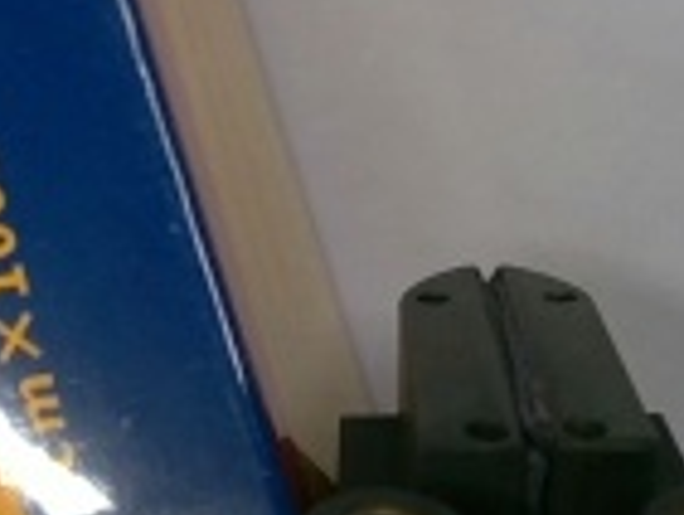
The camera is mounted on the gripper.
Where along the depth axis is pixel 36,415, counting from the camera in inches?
4.9 in
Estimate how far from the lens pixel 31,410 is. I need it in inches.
4.9 in
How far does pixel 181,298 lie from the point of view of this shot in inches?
4.8 in
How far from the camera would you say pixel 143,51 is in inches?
5.0 in
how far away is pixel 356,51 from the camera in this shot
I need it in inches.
6.5 in
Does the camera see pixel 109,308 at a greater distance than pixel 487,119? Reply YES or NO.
NO
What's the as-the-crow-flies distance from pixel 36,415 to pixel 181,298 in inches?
0.9 in
